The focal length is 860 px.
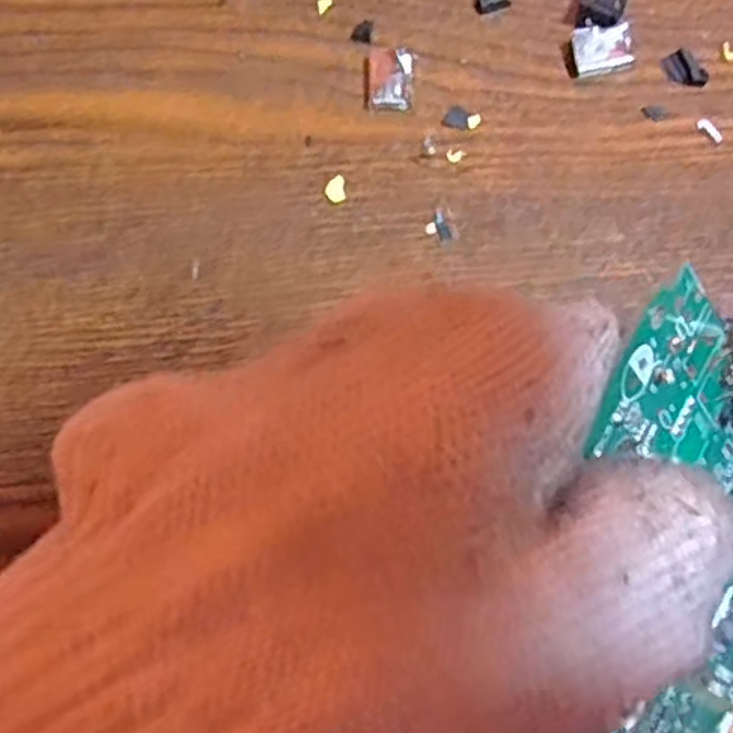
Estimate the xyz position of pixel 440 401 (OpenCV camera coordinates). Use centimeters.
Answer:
(0.9, 0.4, 10.1)

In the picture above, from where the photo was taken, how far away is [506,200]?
283mm

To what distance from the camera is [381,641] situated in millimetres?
87

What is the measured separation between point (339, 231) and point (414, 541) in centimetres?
20.3

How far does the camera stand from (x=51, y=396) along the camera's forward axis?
276mm

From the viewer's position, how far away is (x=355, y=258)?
0.281 metres

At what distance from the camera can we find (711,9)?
293 millimetres

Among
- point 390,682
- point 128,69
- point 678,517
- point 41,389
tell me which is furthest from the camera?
point 128,69

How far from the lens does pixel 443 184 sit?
11.24 inches

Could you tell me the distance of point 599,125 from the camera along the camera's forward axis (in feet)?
0.942

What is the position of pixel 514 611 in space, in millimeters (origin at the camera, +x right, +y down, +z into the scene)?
(16, 27, 91)

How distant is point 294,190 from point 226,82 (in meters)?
0.047

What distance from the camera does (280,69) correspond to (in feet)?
0.985

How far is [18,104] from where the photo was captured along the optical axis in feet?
0.994

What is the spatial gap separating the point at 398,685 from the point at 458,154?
22.8cm

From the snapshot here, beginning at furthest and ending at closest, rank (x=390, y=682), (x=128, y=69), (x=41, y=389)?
(x=128, y=69)
(x=41, y=389)
(x=390, y=682)

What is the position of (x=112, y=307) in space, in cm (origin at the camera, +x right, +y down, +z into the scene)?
(-8.2, -1.9, 28.2)

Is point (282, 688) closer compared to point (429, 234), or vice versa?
point (282, 688)

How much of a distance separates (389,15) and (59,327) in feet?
0.505

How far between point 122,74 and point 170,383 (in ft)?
0.729

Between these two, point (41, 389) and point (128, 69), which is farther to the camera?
point (128, 69)

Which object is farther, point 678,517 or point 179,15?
point 179,15
